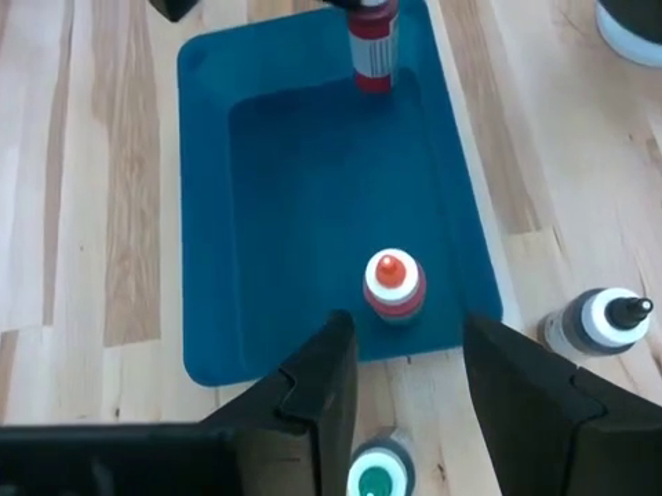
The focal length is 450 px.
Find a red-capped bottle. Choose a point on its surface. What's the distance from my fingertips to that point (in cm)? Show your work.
Where the fingertips would meet: at (412, 326), depth ≈ 10.9 cm
Red-capped bottle: at (371, 19), depth ≈ 27.2 cm
Ahead = object depth − fingertip depth = 27.2 − 10.9 = 16.3 cm
Right of the fingertips ≈ -0.9 cm
Down from the fingertips ≈ -16.0 cm
Straight-line distance = √(ahead² + right² + down²) = √(16.3² + (-0.9)² + (-16.0)²) = 22.9 cm
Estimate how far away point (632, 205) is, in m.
0.322
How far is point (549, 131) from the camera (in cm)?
34.7
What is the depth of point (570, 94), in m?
0.355
